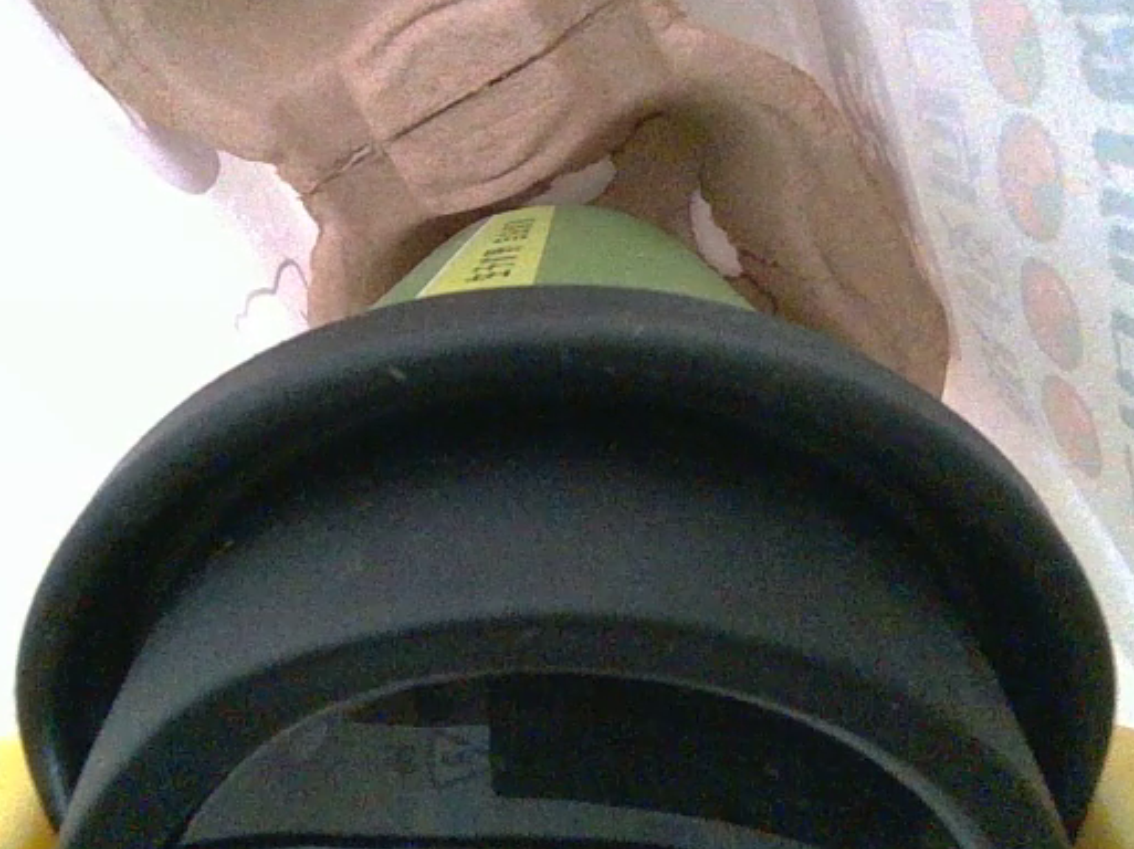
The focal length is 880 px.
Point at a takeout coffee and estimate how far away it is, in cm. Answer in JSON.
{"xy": [560, 485], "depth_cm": 6.5}
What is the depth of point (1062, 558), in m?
0.068
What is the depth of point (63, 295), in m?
0.210
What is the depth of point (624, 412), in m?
0.070
